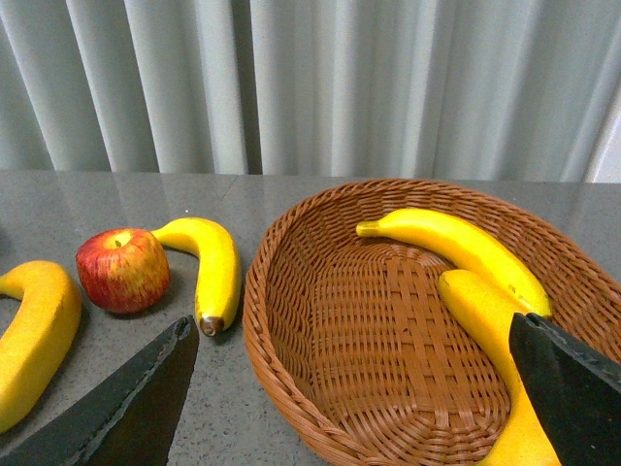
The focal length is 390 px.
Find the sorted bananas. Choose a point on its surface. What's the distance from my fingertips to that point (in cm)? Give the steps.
Where the fingertips would meet: pixel (341, 324), depth ≈ 10.0 cm
Sorted bananas: pixel (456, 244), depth ≈ 36.2 cm
Ahead = object depth − fingertip depth = 36.2 − 10.0 = 26.2 cm
Right of the fingertips ≈ 12.8 cm
Down from the fingertips ≈ -1.7 cm
Distance = √(ahead² + right² + down²) = √(26.2² + 12.8² + (-1.7)²) = 29.2 cm
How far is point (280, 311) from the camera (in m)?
0.288
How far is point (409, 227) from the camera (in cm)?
39.3
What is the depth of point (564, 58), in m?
0.545
